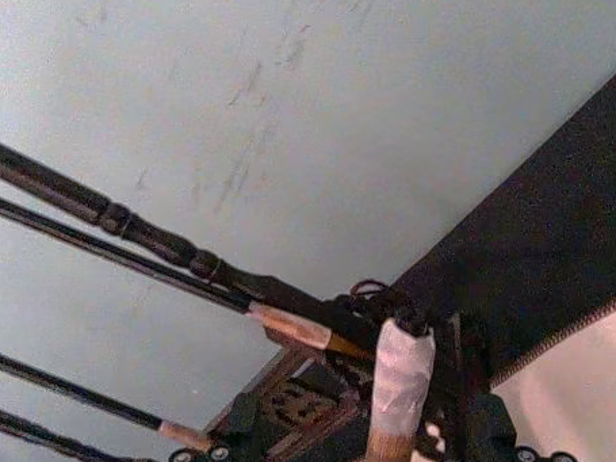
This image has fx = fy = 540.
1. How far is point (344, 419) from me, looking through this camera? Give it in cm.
29.3cm from the camera.
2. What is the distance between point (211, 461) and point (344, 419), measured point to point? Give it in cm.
~16.7cm
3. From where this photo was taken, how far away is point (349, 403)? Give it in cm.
It's roughly 28.4cm from the lens.
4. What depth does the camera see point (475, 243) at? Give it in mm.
About 355mm from the camera.
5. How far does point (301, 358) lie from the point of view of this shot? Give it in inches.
Somewhere near 10.3in.
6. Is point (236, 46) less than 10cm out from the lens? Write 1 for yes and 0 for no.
0
